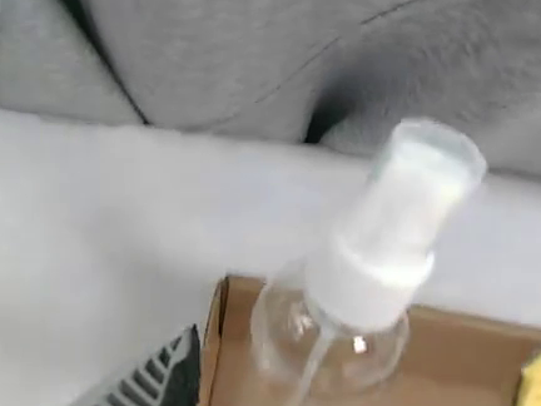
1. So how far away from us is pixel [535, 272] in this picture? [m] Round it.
About 0.27m
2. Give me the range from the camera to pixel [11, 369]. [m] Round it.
About 0.21m
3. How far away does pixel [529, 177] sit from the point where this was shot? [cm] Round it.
About 30cm
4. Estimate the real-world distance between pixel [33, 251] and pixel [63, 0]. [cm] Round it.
About 10cm
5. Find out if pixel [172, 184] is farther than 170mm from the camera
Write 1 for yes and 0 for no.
1
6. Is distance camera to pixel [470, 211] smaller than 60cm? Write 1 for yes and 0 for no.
1
